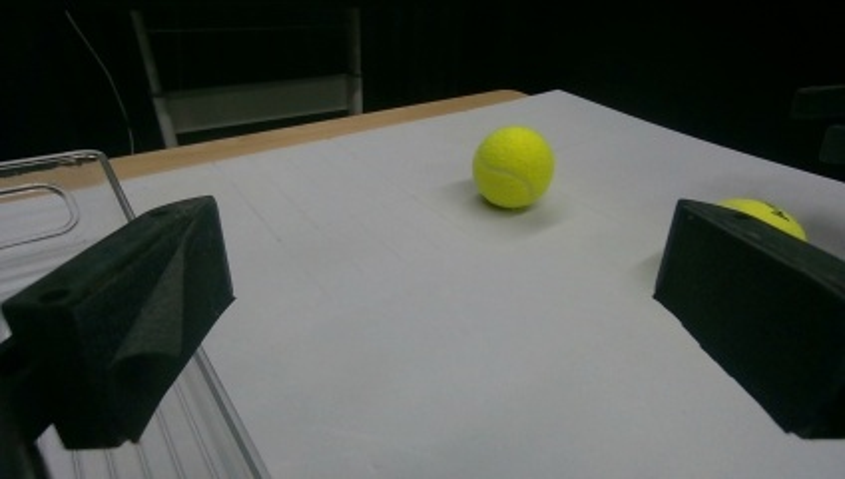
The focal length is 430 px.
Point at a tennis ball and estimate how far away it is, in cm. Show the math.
Location: (515, 156)
Opposite edges: (473, 166), (553, 166)
Span in pixels = 553 − 473 = 80 px
True span ≈ 6.3 cm
Distance = focal length × true span / span in pixels = 430 × 6.3 / 80 = 33.9 cm
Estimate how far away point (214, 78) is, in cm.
147.3
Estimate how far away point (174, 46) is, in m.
1.367
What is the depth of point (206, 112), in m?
1.475
